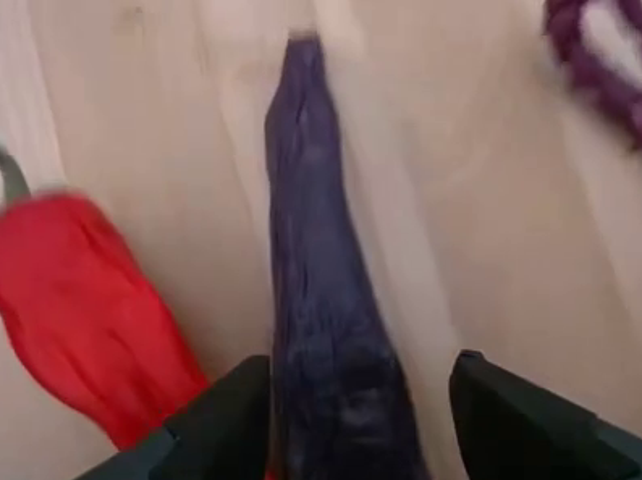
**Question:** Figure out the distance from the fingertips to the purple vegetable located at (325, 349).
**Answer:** Approx. 0.010m

